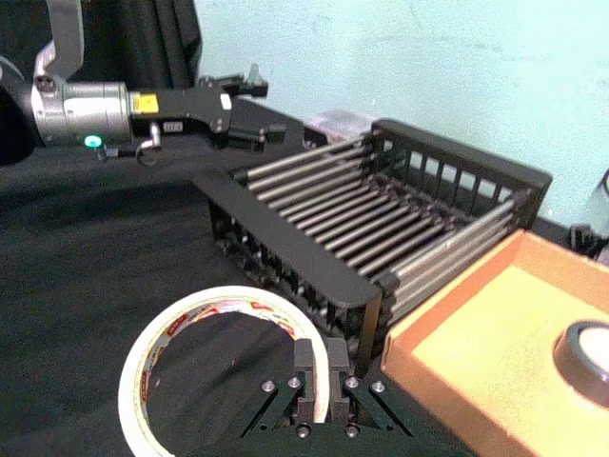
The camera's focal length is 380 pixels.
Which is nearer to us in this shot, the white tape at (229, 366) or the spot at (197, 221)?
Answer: the white tape at (229, 366)
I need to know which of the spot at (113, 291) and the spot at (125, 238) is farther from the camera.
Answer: the spot at (125, 238)
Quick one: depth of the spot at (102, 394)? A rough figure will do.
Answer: about 26cm
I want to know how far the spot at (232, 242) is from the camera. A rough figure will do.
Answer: about 39cm
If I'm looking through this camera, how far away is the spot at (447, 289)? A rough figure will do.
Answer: about 29cm
